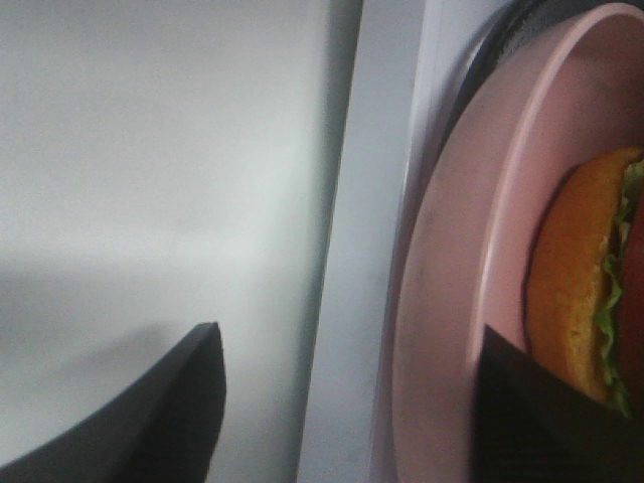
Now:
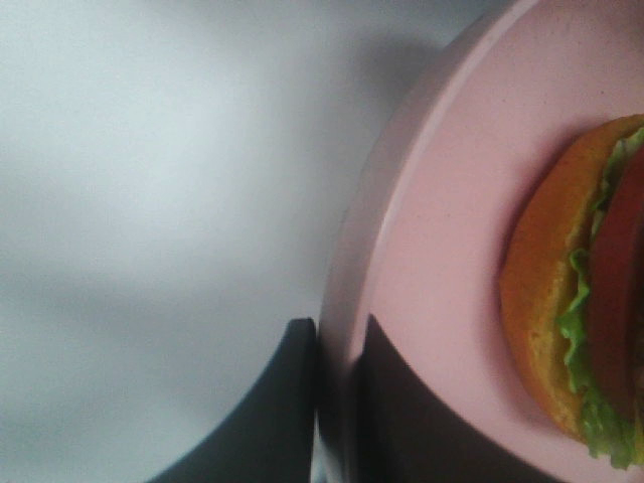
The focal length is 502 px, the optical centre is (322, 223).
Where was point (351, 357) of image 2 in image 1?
on the gripper
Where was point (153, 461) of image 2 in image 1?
out of view
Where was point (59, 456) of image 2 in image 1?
out of view
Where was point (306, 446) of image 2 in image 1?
on the gripper
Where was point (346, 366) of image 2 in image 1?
on the gripper
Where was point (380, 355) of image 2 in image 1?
on the gripper
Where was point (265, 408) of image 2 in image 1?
on the gripper
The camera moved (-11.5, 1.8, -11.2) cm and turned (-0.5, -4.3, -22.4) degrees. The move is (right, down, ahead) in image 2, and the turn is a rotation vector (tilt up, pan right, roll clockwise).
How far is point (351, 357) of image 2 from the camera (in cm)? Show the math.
Same point in image 1: it moves with the camera, so can't triangulate
Depth by eye: about 9.5 cm
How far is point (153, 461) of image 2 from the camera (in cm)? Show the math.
Same point in image 1: out of view, so can't triangulate
Depth by eye: about 21.9 cm
